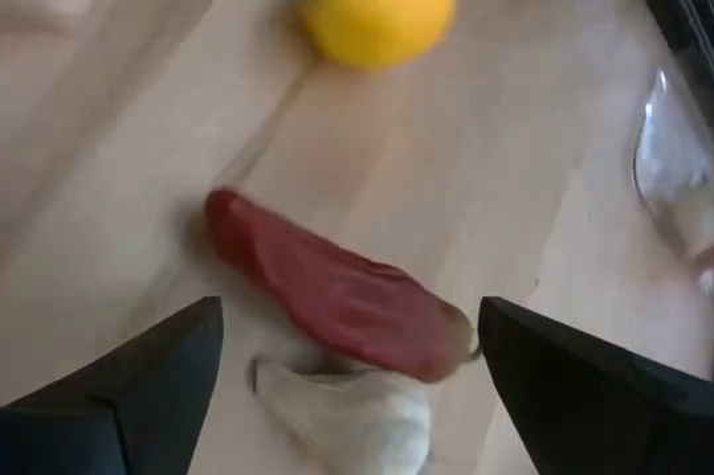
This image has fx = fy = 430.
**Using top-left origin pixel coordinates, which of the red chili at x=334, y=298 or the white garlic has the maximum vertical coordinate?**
the white garlic

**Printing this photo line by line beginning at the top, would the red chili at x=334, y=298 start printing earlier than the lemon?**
no

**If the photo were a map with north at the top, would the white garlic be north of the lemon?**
no

